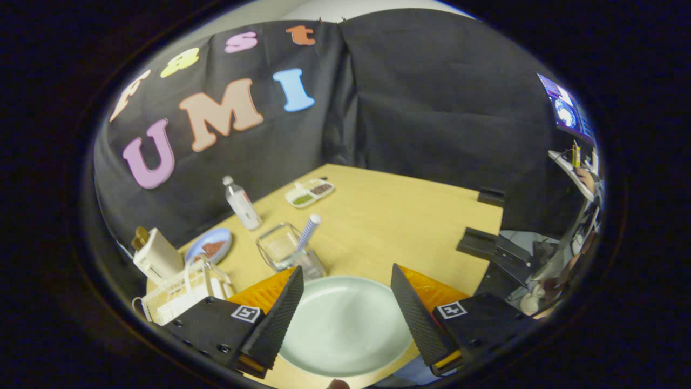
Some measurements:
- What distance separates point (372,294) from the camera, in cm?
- Approx. 23.3 centimeters.
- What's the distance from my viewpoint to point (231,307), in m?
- Approx. 0.062 meters.
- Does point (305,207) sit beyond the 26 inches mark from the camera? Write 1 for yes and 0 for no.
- 0
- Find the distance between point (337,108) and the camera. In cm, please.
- Approx. 85.3 centimeters.
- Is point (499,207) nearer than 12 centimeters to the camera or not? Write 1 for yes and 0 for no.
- 0
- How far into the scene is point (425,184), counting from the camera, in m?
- Approx. 0.456 meters.
